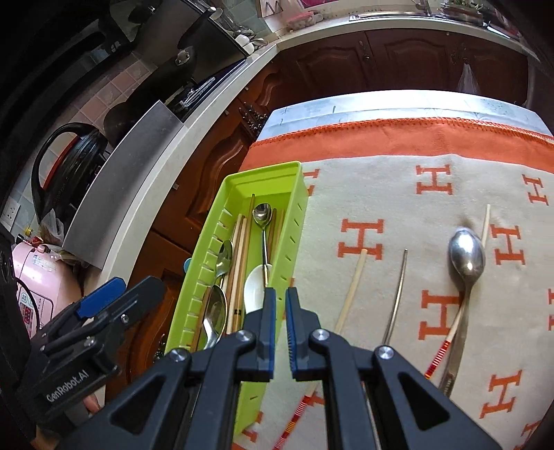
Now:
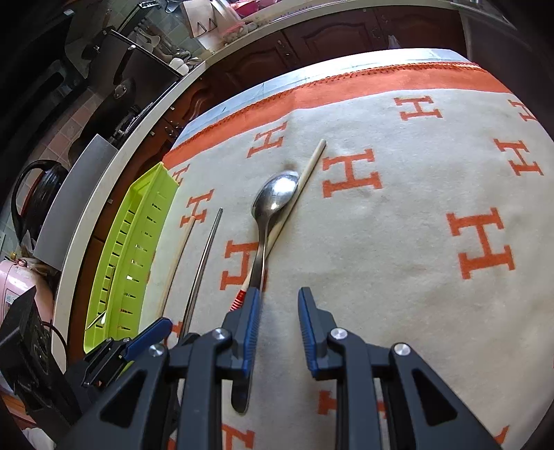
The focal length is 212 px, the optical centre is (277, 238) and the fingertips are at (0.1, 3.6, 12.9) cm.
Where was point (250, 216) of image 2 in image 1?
[444, 269]
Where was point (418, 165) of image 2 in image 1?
[540, 250]
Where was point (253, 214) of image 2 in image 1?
[454, 270]
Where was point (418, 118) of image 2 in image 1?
[537, 202]
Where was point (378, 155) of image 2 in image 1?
[522, 234]
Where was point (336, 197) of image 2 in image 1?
[504, 266]
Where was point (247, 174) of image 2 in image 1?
[426, 217]
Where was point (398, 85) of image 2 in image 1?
[520, 158]
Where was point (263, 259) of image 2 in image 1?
[466, 315]
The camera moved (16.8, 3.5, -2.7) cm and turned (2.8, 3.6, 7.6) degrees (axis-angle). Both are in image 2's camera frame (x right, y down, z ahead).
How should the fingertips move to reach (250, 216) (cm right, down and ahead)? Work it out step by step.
In image 1: (444, 269)
Lens distortion: too large to triangulate
Depth ≈ 18.4 cm
Right of the camera = (x - centre x) · depth / focal length = (250 - 277) · 18.4 / 212 = -2.3 cm
Down from the camera = (y - centre y) · depth / focal length = (216 - 238) · 18.4 / 212 = -1.9 cm
From the fingertips = (right, down, depth) - fingertips = (-2.3, -1.9, 18.4) - (0.1, 3.6, 12.9) = (-2.4, -5.5, 5.5) cm
Would closing now pinch that exact spot? no
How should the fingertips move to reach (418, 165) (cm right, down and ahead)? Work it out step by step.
In image 1: (540, 250)
Lens distortion: too large to triangulate
Depth ≈ 12.7 cm
Right of the camera ≈ 10.6 cm
Down from the camera ≈ -5.5 cm
From the fingertips = (right, down, depth) - fingertips = (10.6, -5.5, 12.7) - (0.1, 3.6, 12.9) = (10.5, -9.1, -0.2) cm
Would closing now pinch that exact spot? no
